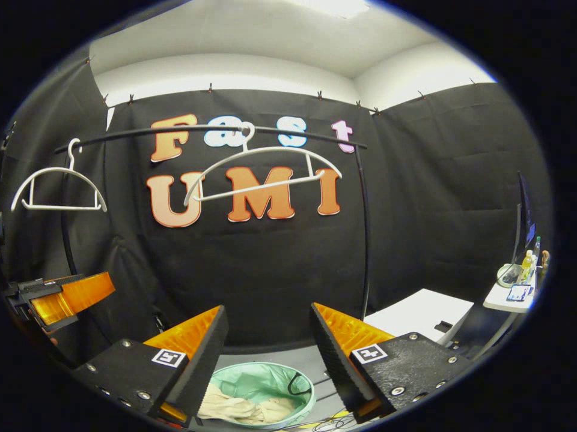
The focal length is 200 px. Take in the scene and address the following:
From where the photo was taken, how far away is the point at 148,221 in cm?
84.8

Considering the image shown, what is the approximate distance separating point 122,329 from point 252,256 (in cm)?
88.7

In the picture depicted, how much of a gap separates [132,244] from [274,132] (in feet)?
3.176

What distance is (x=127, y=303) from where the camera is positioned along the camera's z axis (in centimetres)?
65.4

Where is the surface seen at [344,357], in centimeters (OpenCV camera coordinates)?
(3.4, 8.6, 7.3)

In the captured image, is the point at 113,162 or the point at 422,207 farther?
the point at 422,207

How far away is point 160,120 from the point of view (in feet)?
2.761

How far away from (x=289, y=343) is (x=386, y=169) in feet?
5.494

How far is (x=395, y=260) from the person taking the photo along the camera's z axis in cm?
135.7

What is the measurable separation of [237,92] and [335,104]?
77.8 centimetres

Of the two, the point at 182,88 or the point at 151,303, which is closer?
the point at 151,303

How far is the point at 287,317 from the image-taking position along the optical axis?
1.068 m

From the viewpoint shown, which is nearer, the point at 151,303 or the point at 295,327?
the point at 151,303

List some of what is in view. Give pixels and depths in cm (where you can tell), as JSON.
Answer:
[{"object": "black rail", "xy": [212, 128], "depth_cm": 39.3}, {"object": "white table", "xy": [497, 299]}, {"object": "cream clothes", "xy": [238, 410]}, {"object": "round laundry hamper", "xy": [262, 393]}]

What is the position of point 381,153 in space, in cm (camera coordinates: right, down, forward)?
(79.9, -59.1, 141.7)

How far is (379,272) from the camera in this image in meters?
1.383

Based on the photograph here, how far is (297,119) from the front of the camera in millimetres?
1158

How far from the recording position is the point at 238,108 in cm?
102.5
